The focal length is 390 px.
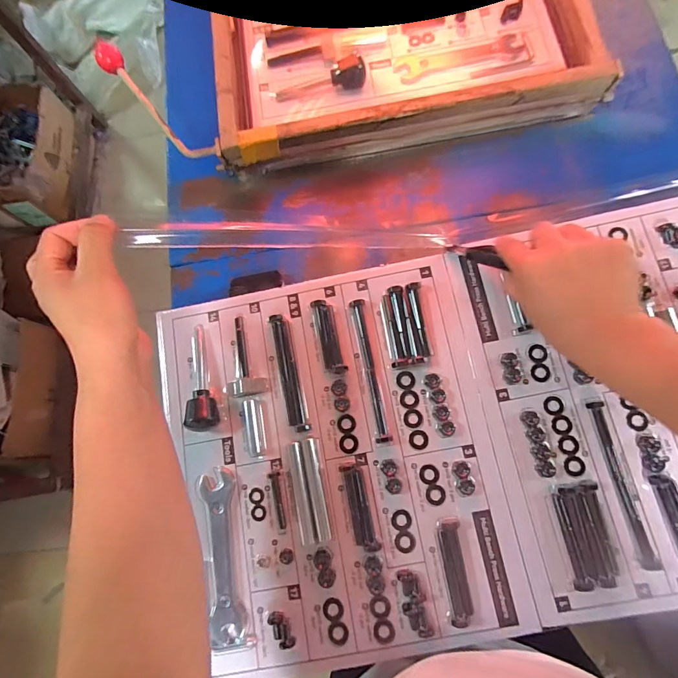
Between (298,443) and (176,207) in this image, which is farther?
(176,207)

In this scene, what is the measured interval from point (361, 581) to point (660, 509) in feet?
0.96

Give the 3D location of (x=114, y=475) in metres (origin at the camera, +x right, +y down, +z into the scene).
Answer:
(-0.158, 0.096, 0.275)

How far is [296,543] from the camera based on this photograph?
0.40 metres

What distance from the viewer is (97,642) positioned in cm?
25.0

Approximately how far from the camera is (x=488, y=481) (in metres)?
0.39

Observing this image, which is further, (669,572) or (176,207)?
(176,207)

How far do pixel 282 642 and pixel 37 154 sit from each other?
197.0cm

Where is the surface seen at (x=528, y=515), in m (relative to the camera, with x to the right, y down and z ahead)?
(0.187, 0.174, 0.385)

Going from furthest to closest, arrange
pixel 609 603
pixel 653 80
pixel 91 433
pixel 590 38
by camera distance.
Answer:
pixel 653 80 → pixel 590 38 → pixel 609 603 → pixel 91 433

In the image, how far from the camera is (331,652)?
374 mm

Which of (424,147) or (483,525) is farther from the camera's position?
(424,147)

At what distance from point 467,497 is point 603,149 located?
1.515 feet

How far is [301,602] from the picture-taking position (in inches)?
15.13

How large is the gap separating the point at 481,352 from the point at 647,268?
0.650 feet

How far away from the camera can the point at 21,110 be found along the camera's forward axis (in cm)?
182.7

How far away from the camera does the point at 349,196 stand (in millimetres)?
513

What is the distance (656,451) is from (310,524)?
34.2 cm

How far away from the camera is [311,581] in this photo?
0.39 metres

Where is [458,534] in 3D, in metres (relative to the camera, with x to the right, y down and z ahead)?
(0.118, 0.192, 0.385)

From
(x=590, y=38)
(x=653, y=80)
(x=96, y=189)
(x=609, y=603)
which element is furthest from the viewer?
(x=96, y=189)

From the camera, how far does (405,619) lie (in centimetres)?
37.7

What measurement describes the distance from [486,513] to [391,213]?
1.178 ft
